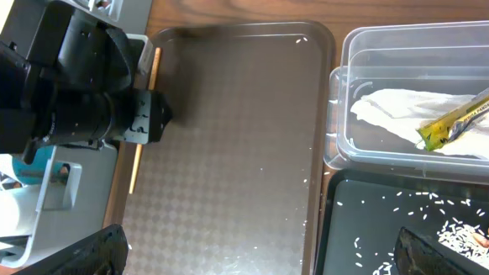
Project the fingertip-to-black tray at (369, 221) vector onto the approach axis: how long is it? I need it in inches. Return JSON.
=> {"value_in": 7.6}
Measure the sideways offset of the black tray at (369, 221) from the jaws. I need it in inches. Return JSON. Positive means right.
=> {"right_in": 5.3}
